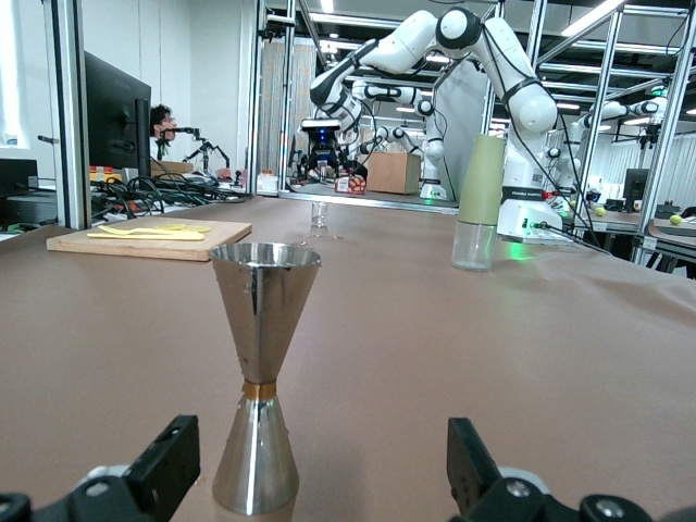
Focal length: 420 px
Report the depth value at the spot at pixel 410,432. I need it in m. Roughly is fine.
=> Around 0.26m
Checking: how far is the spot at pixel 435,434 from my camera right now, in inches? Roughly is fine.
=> Around 10in
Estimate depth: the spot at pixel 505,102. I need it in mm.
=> Around 1156mm
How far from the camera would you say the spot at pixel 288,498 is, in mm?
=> Around 199mm
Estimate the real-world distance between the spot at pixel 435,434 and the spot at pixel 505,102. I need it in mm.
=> Around 1118mm
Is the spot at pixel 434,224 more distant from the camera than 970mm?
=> Yes
